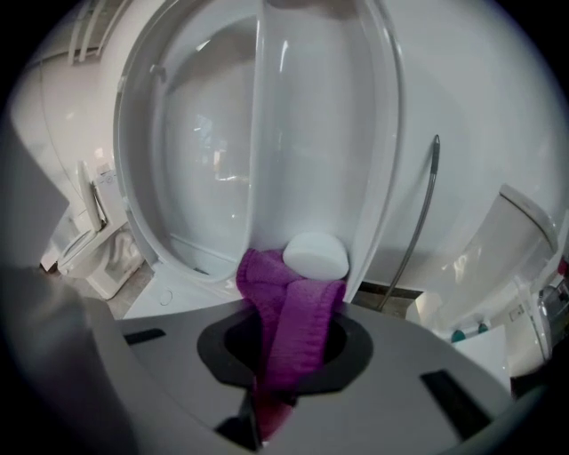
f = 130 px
how far away is point x=175, y=221 from the camera in this shot
I need it in cm. A rough figure will do.
Answer: 23 cm
how far away is point x=229, y=223 from the camera in this shot
I need it in cm. A rough figure will do.
Answer: 18 cm
how far away is point x=202, y=284 from the camera in this shot
I need it in cm. A rough figure will do.
Answer: 22 cm
